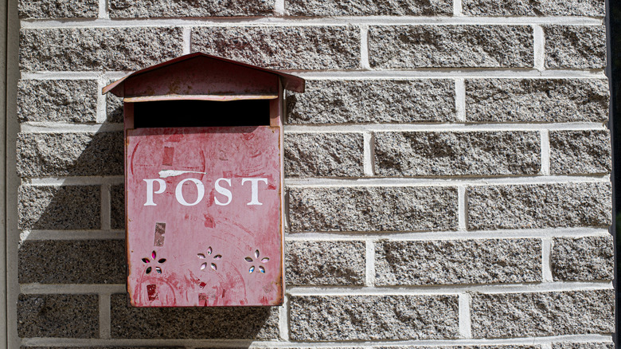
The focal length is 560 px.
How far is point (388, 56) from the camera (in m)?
0.80
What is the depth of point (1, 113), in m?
0.83
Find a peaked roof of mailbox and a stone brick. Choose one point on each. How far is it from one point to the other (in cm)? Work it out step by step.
Peaked roof of mailbox: at (284, 77), depth ~ 69.4 cm
Stone brick: at (372, 208), depth ~ 79.0 cm
Difference in the image plane ~ 20.5 cm
Depth difference = 79.0 - 69.4 = 9.6 cm
Straight-line distance = sqrt(difference in the image plane**2 + depth difference**2) = sqrt(20.5**2 + 9.6**2) = 22.6 cm
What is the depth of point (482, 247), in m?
0.79
